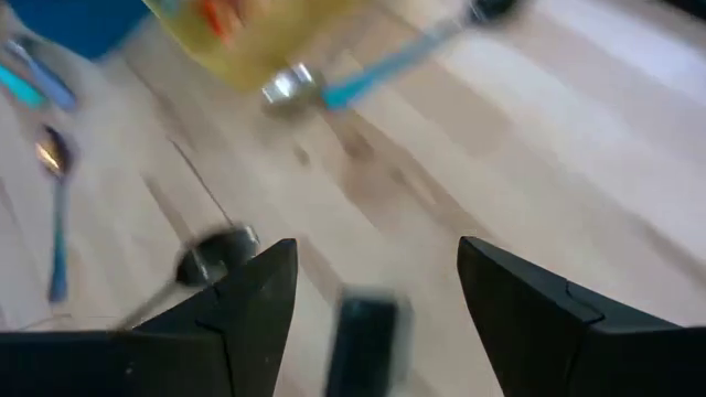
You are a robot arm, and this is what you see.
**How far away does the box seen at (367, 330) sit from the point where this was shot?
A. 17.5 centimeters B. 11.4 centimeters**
A

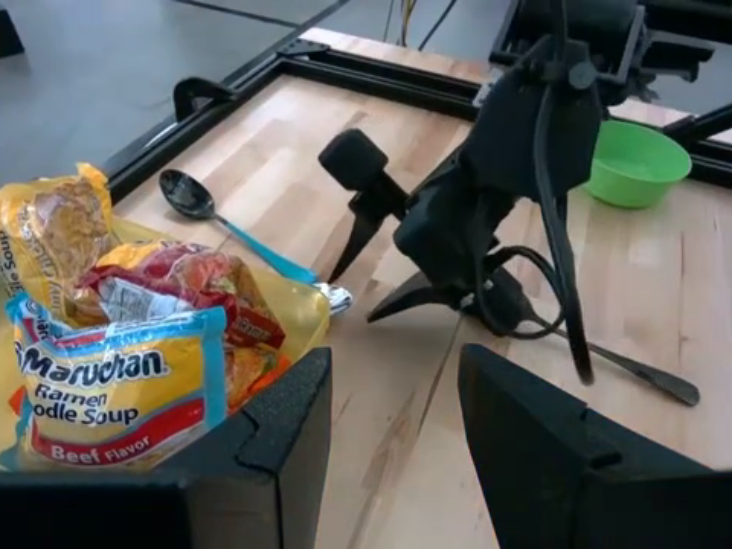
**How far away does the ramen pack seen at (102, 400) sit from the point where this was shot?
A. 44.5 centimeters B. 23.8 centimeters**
B

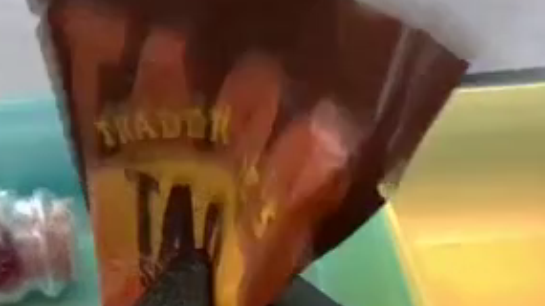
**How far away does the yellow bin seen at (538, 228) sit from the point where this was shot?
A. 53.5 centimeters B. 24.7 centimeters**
B

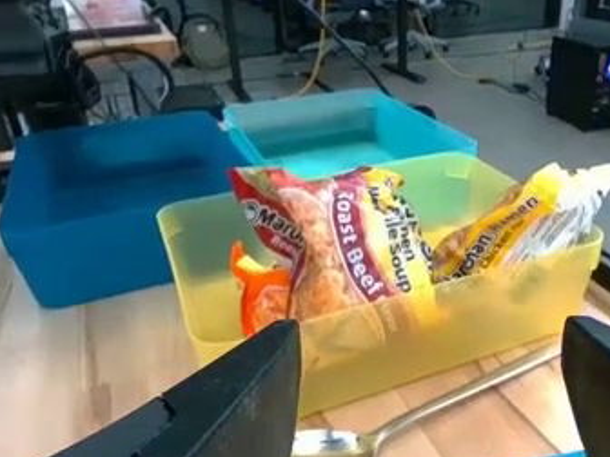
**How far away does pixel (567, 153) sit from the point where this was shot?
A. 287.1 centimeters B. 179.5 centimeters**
A

